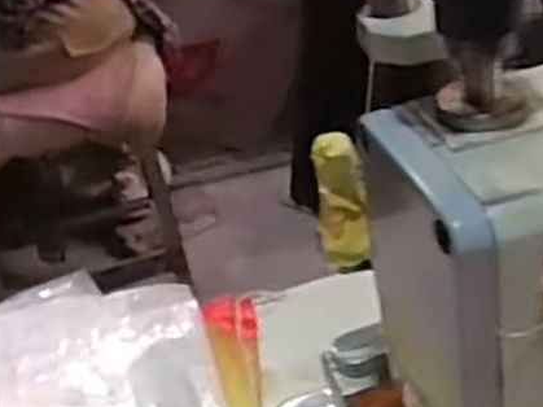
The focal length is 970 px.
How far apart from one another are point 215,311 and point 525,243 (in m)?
0.384

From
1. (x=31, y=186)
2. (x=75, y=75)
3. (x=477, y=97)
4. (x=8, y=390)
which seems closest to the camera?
(x=477, y=97)

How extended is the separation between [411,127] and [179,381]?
28.9cm

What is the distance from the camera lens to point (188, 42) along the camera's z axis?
87.63 inches

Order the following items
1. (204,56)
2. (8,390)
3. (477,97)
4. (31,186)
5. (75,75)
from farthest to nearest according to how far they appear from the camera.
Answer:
(204,56) > (31,186) > (75,75) > (8,390) > (477,97)

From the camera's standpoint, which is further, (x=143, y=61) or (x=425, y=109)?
(x=143, y=61)

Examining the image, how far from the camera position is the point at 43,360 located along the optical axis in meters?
0.573

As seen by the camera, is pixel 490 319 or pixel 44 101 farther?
pixel 44 101

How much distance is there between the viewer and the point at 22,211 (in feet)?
6.355

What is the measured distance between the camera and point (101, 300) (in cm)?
62.2

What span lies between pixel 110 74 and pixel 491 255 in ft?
4.340

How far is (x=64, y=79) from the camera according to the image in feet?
4.980

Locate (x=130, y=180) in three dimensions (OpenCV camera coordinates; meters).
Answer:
(-0.296, -0.048, 2.068)

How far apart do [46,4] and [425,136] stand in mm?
1211

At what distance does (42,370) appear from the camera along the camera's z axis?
56.6 centimetres

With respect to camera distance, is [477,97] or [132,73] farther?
[132,73]

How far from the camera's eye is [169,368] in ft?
1.827

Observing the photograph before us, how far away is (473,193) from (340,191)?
0.099 meters

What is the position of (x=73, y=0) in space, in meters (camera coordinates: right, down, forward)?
(-0.292, -0.300, 1.460)

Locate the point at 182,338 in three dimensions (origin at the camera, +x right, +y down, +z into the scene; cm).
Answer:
(-5.3, 8.0, 57.9)

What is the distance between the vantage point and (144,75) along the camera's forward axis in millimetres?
1517

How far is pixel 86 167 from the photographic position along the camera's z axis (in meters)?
2.325

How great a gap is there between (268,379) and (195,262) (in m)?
1.350
